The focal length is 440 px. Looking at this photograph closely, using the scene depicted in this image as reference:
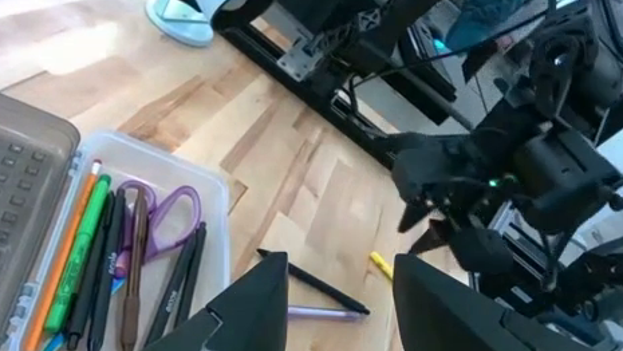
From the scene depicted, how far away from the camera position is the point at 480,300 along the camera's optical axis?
0.255 feet

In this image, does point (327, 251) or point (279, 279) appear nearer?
point (279, 279)

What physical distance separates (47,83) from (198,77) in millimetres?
231

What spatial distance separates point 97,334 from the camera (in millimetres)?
286

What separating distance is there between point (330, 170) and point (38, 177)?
1.346 ft

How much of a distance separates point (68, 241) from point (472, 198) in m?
0.353

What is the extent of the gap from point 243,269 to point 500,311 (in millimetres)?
377

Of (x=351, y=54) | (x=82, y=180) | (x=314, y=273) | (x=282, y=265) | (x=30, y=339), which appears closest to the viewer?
(x=282, y=265)

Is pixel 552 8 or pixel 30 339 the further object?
pixel 552 8

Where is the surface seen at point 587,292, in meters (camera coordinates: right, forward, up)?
(0.444, 0.693, -0.189)

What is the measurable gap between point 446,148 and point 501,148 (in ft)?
0.190

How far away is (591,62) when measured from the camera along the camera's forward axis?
14.39 inches

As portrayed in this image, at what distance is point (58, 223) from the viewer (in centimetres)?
30.8

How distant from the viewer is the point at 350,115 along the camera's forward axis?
75.8 centimetres

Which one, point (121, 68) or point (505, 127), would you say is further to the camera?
point (121, 68)

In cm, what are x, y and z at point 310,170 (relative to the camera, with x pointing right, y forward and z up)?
(-0.2, 64.2, 0.6)

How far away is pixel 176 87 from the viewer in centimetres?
58.2

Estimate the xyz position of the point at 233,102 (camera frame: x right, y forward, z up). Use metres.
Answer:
(-0.115, 0.644, 0.107)

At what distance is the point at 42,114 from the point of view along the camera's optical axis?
36.4cm

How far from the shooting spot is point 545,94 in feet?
1.221

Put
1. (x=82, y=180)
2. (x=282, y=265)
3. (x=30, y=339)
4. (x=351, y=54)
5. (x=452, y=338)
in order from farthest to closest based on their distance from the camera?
(x=351, y=54), (x=82, y=180), (x=30, y=339), (x=282, y=265), (x=452, y=338)

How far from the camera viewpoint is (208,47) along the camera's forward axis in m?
0.716

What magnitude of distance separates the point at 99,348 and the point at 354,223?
1.311 ft
